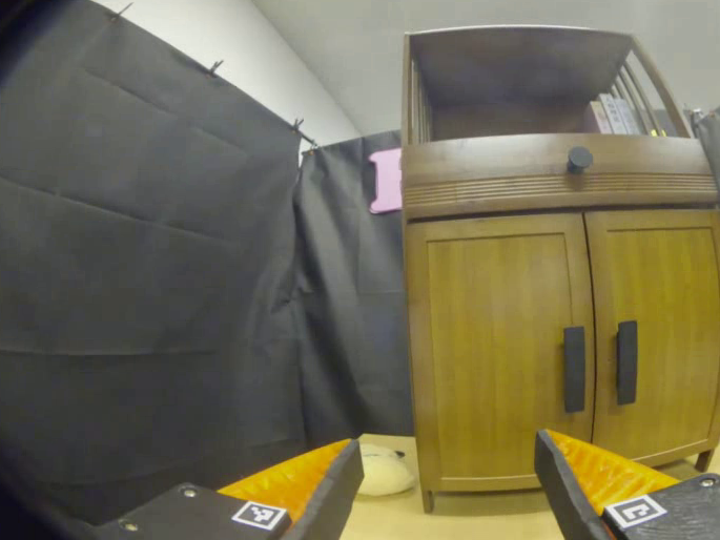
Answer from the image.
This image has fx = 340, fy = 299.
Distance of the point at (537, 395) from the lens?

The camera is 15.3 inches from the point at (537, 395).

Distance of the point at (517, 355) from the lens?

The camera is 16.0 inches from the point at (517, 355).

Distance of the point at (547, 402) from the lens?

The camera is 15.1 inches from the point at (547, 402).

Distance of the point at (542, 381) from the lens?

The camera is 15.3 inches from the point at (542, 381).

Distance of the point at (632, 335) from the lens?

The camera is 13.0 inches from the point at (632, 335).

